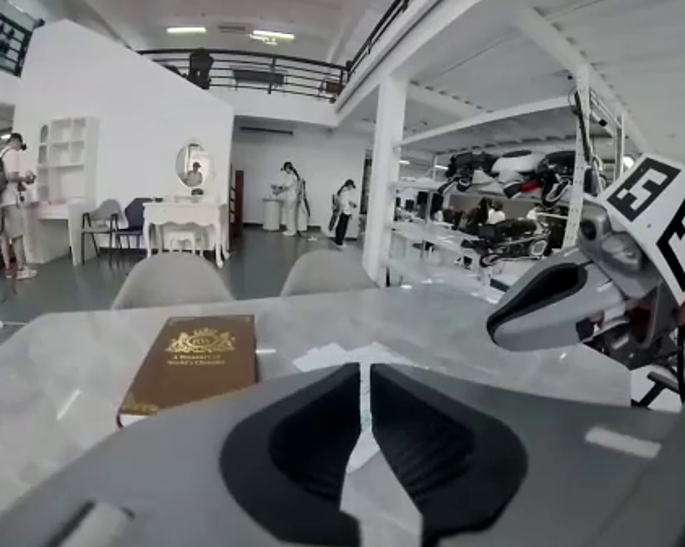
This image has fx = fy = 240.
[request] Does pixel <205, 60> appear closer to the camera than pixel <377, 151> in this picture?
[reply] no
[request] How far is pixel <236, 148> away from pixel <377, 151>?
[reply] approximately 12.7 ft
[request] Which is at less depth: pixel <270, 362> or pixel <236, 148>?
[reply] pixel <270, 362>
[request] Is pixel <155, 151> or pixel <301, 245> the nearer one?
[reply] pixel <155, 151>
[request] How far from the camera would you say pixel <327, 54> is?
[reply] approximately 17.8 ft
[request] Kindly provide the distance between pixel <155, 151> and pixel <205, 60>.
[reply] approximately 9.8 ft
